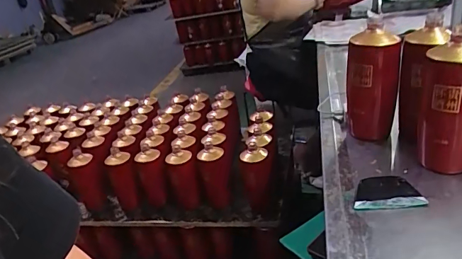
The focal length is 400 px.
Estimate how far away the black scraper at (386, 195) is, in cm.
55.0
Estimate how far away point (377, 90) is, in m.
0.668
